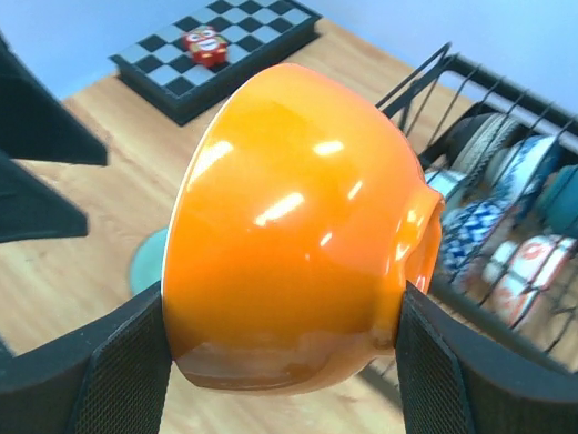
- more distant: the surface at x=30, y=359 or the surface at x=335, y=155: the surface at x=335, y=155
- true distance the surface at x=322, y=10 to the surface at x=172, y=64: 0.312 m
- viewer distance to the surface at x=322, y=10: 0.871 m
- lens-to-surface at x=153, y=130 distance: 0.701 m
